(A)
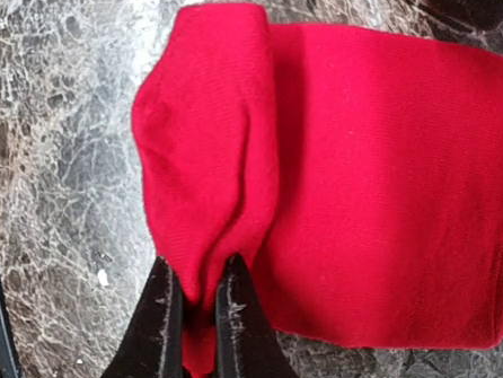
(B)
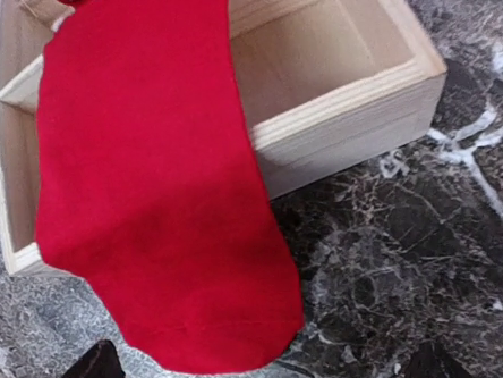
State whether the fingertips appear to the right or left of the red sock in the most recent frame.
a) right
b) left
a
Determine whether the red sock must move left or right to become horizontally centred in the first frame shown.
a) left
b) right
a
